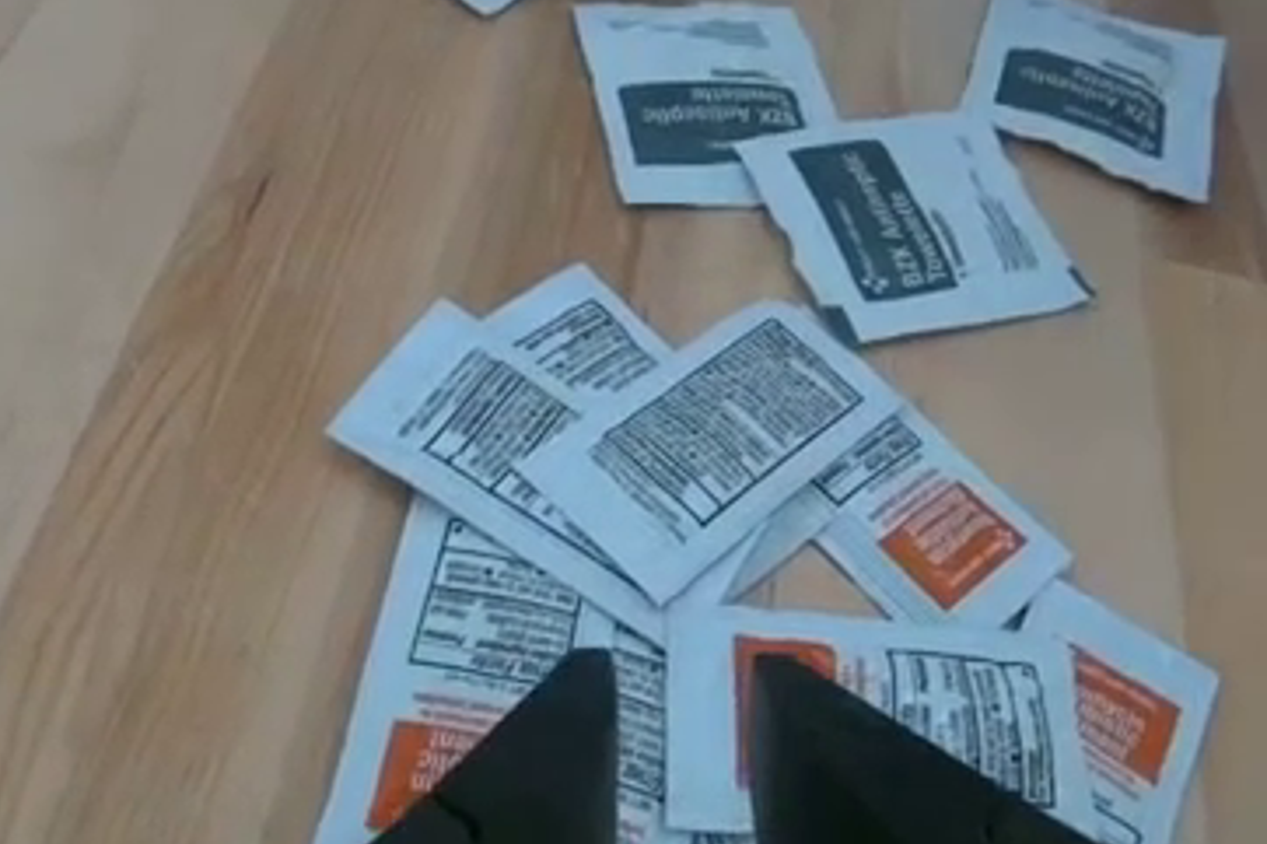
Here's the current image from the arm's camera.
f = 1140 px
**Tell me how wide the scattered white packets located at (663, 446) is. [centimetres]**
3 cm

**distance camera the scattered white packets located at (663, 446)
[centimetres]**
18 cm

